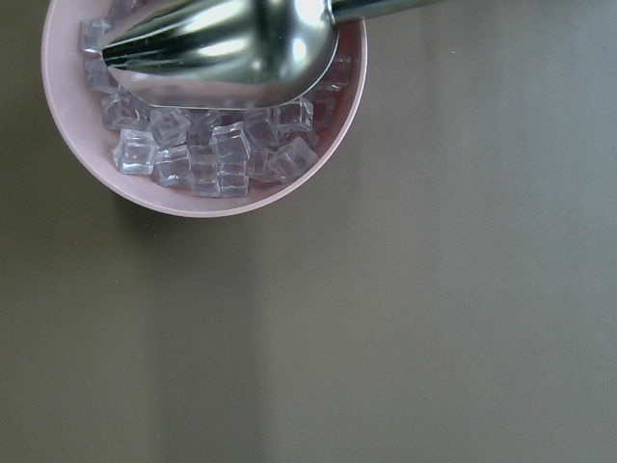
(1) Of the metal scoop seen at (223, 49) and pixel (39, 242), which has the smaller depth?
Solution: The metal scoop seen at (223, 49) is in front.
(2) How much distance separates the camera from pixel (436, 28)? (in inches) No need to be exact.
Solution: Maybe 14 inches.
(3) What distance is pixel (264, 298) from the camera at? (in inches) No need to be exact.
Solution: Somewhere near 14 inches.
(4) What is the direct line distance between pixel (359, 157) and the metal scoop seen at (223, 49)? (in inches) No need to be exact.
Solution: My estimate is 6 inches.
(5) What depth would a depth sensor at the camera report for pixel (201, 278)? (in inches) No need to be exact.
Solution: Pixel (201, 278) sits about 14 inches away.
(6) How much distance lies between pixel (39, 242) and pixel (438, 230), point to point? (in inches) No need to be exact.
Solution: 13 inches
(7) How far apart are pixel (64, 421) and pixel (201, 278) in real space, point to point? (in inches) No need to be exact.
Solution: Roughly 7 inches.
